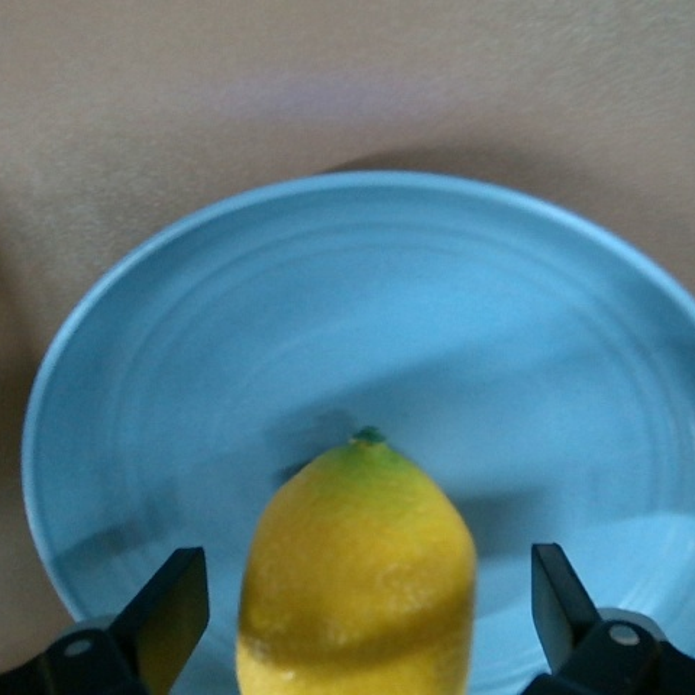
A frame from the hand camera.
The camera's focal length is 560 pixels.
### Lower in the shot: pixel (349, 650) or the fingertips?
pixel (349, 650)

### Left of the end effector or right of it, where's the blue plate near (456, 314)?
right

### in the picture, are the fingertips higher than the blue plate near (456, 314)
nope

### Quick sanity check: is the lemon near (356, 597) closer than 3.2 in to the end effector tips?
yep

